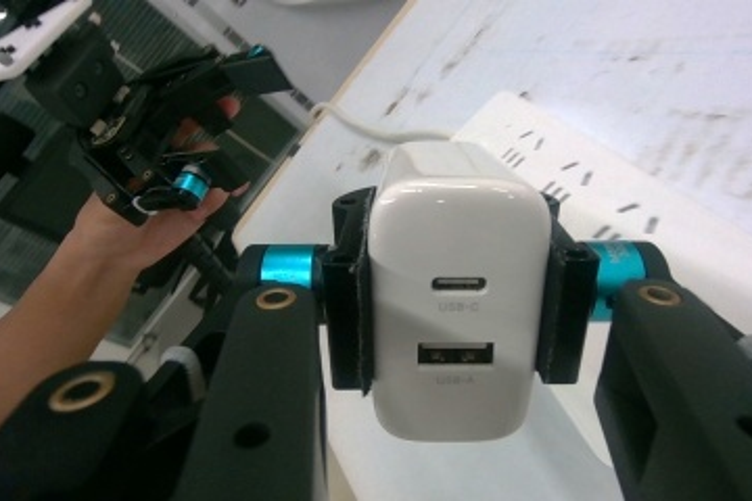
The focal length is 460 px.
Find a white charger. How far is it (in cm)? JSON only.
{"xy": [458, 220], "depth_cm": 8.2}
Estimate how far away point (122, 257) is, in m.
0.324
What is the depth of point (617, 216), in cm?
18.9
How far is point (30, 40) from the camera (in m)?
0.234
